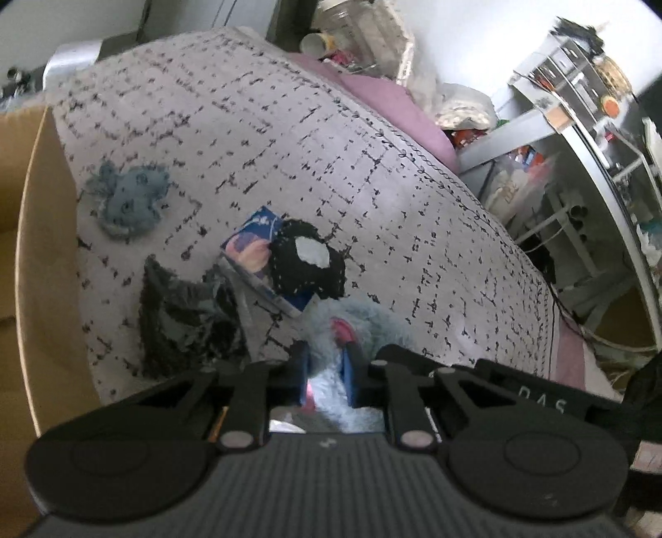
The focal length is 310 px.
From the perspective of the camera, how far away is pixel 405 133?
0.466 m

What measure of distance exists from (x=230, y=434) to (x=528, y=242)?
965 millimetres

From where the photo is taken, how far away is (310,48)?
1.690 ft

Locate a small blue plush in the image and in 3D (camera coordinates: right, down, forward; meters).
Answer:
[128, 198], at (-0.138, -0.054, 0.176)

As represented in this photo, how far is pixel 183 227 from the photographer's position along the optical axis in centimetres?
21.0

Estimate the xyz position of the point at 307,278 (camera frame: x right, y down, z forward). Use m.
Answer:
(-0.012, 0.001, 0.193)

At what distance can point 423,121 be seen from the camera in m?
0.488

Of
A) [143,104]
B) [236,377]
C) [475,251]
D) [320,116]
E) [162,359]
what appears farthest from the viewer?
[475,251]

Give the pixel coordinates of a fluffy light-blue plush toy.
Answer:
(355, 326)

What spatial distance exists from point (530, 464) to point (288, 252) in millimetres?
170

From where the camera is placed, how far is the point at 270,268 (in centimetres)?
18.9

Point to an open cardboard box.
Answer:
(29, 257)

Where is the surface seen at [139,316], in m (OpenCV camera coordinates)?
(-0.108, 0.023, 0.153)

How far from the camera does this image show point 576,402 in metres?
0.080

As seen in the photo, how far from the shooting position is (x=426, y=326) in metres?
0.264

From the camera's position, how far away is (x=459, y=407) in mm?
69

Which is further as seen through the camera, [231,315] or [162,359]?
[231,315]

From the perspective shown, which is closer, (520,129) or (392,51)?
(520,129)

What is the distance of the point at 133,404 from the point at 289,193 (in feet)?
0.766

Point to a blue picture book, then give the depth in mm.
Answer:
(252, 248), 203 mm

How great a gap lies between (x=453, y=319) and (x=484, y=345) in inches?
2.04

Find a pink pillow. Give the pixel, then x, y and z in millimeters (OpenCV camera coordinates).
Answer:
(396, 108), at (122, -294, 473)

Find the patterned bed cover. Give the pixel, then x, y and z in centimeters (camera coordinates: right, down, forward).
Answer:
(257, 137), at (-7.0, -13.8, 27.9)
